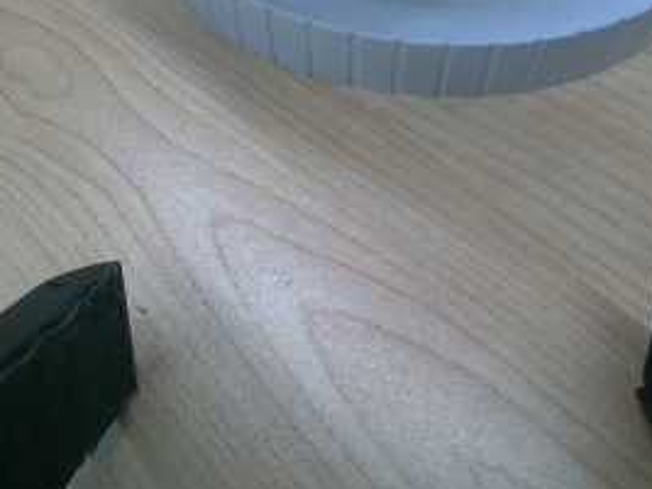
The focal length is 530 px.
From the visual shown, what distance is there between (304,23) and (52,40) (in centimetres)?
6.8

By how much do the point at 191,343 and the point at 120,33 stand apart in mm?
87

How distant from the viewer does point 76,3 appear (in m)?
0.143

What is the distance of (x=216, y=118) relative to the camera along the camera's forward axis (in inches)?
4.85

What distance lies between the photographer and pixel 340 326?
0.326 feet

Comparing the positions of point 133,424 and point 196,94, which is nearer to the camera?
point 133,424

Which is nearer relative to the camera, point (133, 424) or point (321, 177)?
point (133, 424)

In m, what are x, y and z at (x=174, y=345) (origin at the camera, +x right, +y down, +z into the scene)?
(-0.028, 0.019, 0.099)

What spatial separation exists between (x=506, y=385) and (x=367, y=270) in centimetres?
3.3

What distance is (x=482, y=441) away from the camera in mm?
89

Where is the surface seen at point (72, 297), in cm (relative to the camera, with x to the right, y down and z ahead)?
(-3.2, 0.7, 6.8)

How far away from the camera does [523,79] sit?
120mm

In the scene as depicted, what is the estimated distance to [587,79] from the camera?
4.95 inches

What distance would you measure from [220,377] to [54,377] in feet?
0.120

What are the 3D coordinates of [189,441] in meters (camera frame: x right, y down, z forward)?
(-0.023, 0.033, 0.091)

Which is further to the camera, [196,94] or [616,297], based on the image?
[196,94]

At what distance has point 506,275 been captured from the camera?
103mm

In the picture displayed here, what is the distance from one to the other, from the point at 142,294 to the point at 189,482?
3.6cm

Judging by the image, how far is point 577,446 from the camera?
0.288 feet

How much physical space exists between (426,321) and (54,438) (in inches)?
2.47

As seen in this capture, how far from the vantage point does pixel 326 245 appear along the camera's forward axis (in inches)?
4.22
